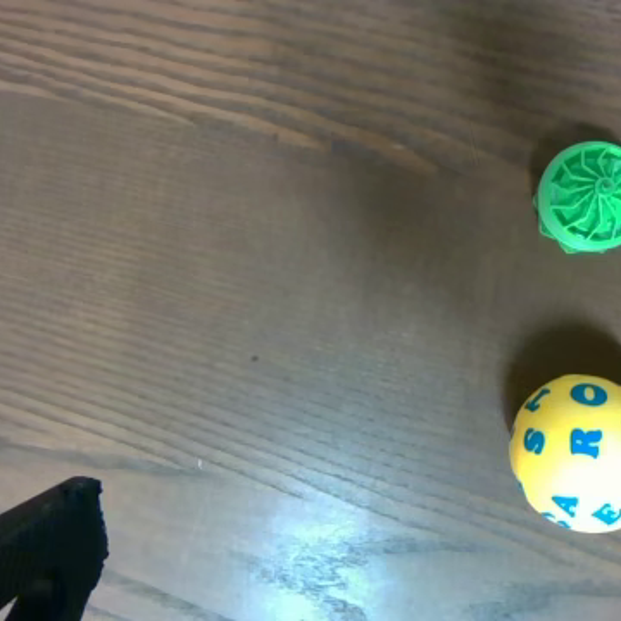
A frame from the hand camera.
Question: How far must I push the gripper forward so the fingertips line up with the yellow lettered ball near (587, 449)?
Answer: The yellow lettered ball near (587, 449) is 10.2 cm ahead.

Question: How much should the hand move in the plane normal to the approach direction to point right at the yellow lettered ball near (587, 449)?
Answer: The in-plane displacement from the gripper axis to the yellow lettered ball near (587, 449) amounts to 8.8 cm to the right and 7.2 cm down.

